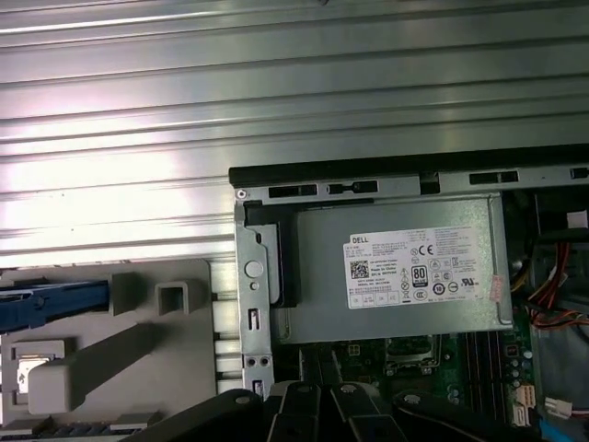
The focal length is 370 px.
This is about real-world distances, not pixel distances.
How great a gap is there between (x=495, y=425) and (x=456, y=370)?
28.0 centimetres

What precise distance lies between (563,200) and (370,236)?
0.380 ft

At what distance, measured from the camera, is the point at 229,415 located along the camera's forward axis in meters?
0.096

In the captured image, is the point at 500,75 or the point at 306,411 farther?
the point at 500,75

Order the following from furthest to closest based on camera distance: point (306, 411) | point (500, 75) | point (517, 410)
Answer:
point (500, 75) > point (517, 410) > point (306, 411)

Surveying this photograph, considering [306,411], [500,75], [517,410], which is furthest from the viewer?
[500,75]

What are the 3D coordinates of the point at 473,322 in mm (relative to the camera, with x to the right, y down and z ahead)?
(102, 55, 206)

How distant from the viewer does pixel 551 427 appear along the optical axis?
341mm

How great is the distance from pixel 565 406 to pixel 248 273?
0.338m

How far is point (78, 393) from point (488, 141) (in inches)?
16.29

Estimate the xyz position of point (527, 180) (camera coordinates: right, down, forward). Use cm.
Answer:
(13.0, -2.5, 20.0)

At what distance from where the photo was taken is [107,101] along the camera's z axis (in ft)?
1.261

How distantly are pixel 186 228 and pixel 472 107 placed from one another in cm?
32.0

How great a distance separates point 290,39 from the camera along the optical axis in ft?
1.251

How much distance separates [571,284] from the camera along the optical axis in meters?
0.338

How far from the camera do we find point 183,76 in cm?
38.3

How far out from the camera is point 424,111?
1.224 ft

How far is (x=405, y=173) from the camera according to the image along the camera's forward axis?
201 millimetres

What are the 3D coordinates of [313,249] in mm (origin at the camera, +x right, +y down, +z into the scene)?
(11, 13, 210)

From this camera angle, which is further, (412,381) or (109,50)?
(109,50)

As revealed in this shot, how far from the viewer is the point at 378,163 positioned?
20.1cm

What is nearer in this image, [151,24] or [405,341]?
[405,341]

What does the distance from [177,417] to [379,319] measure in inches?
5.50
